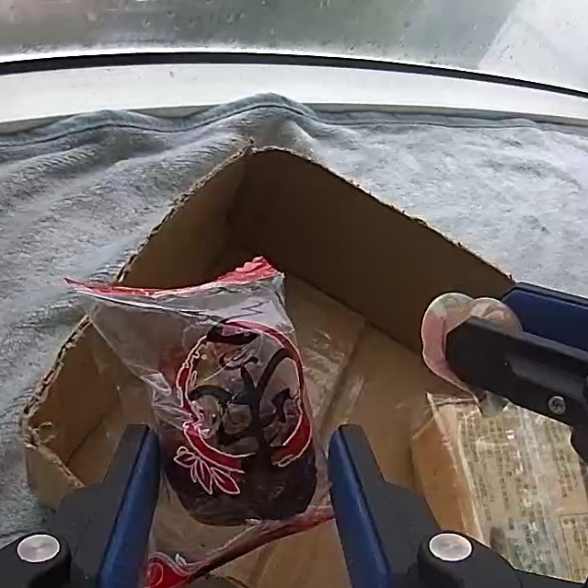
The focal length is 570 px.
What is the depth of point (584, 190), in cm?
46.1
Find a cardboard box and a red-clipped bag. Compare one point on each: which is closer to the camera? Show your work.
Cardboard box: at (364, 270), depth: about 26.1 cm
Red-clipped bag: at (211, 350), depth: about 11.3 cm
Depths: 11.3 < 26.1
Closer: red-clipped bag
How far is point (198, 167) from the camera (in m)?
0.30
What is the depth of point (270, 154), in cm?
23.9
